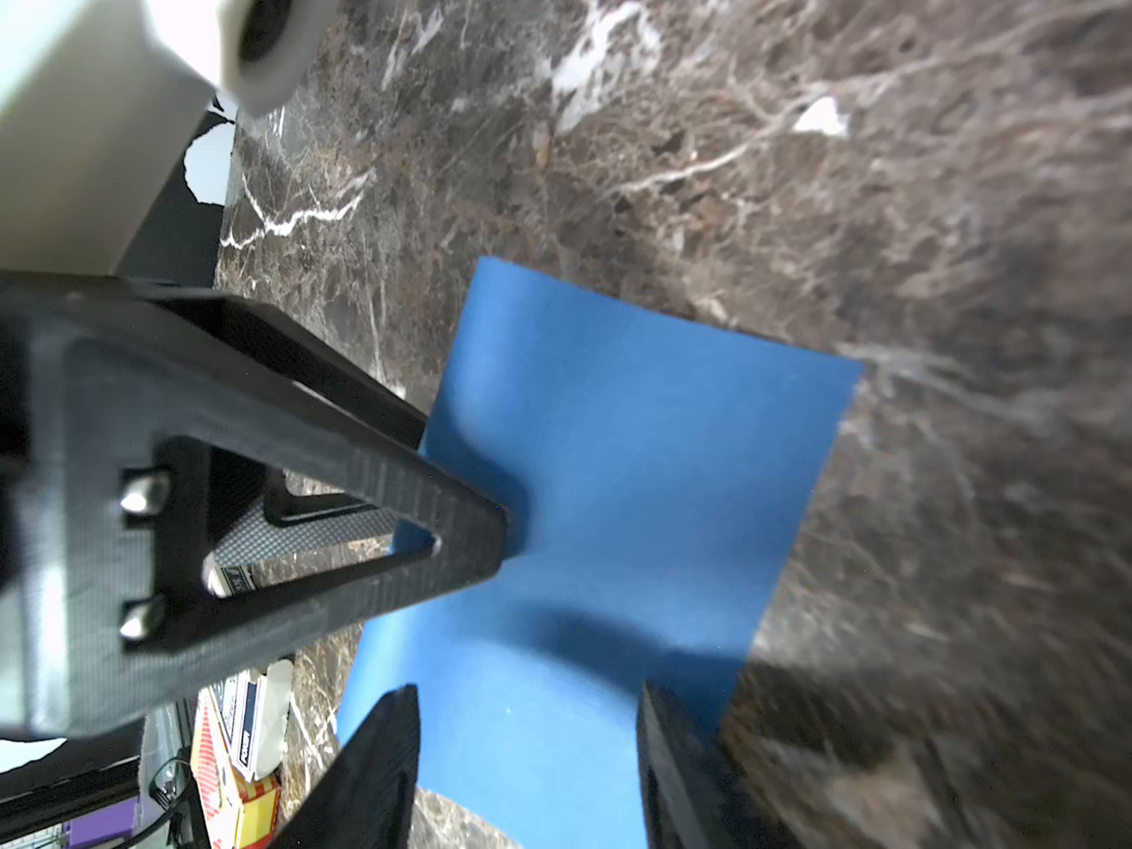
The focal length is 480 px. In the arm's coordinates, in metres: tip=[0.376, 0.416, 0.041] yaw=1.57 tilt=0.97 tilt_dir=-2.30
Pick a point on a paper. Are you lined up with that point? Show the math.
Paper: at (643, 440)
Where the gripper would land if lowered vertically: (570, 690)
Gap right in the picture ≈ 0.020 m
Gap up in the picture ≈ 0.050 m
Picture right, in the arm's axes = (cos(yaw), sin(yaw)) = (cos(1.57), sin(1.57)) = (0.001, 1.000)
Picture up, in the arm's axes = (-sin(yaw), cos(yaw)) = (-1.000, 0.001)
Move = gap right × picture right + gap up × picture up = 0.020 × (0.001, 1.000) + 0.050 × (-1.000, 0.001) = (-0.050, 0.020) m
Target = tip + move = (0.376, 0.416) + (-0.050, 0.020) = (0.326, 0.436) m
Distance to move = √((-0.050)² + 0.020²) = 0.054 m
Lined up (within 0.02 m)? 0.054 ≥ 0.02, so no
